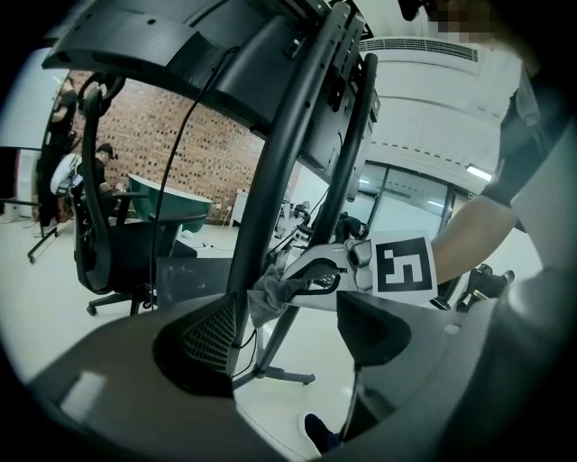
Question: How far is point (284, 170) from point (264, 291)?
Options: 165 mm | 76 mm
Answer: 165 mm

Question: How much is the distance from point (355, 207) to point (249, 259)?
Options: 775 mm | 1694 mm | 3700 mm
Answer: 3700 mm

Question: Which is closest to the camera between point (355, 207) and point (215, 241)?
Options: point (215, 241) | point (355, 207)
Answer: point (215, 241)

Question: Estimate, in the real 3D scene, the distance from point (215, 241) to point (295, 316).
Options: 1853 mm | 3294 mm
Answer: 1853 mm

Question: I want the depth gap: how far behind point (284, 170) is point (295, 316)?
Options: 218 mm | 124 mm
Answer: 218 mm

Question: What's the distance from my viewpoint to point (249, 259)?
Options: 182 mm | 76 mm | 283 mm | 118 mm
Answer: 182 mm

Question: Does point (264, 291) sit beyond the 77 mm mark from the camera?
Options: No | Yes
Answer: Yes

